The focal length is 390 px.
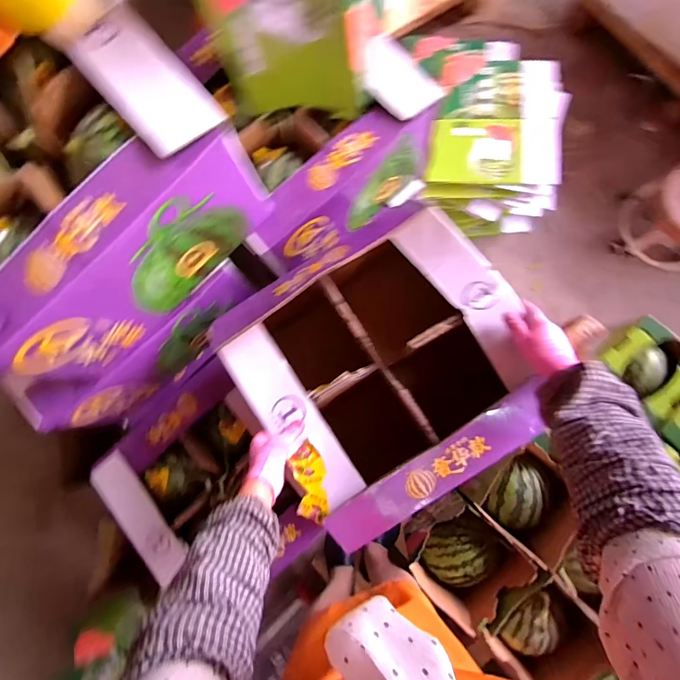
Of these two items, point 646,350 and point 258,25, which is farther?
point 646,350

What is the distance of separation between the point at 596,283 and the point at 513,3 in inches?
51.19

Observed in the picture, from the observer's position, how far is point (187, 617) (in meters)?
0.326

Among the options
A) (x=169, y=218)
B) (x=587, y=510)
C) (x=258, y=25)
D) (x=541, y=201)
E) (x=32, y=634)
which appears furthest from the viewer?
(x=32, y=634)

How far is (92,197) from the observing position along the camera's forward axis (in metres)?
0.467

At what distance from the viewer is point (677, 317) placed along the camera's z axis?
4.320ft

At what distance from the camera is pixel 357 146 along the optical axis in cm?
69.0

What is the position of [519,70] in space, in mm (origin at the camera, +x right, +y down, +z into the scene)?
(591, -889, 1276)

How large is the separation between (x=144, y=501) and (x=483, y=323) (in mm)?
809

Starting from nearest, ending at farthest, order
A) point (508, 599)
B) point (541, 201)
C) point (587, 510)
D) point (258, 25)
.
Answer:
point (587, 510) < point (258, 25) < point (508, 599) < point (541, 201)

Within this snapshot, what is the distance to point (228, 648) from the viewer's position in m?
0.320

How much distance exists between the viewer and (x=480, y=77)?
1.301m

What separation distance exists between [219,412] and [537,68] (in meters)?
1.438

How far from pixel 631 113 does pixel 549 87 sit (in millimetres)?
565

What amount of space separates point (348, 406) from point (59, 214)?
54.3cm

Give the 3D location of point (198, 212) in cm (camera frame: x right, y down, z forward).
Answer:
(-19.4, -17.4, 52.8)

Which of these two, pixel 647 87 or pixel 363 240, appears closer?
pixel 363 240

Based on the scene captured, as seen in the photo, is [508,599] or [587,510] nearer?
[587,510]

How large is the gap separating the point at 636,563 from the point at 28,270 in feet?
2.172

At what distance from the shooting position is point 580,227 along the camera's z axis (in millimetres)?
1434

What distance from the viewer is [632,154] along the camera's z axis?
1588 millimetres

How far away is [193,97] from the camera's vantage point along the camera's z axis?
0.470 metres

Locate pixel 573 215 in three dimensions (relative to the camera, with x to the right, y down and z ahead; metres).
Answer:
(0.862, -0.459, 1.430)
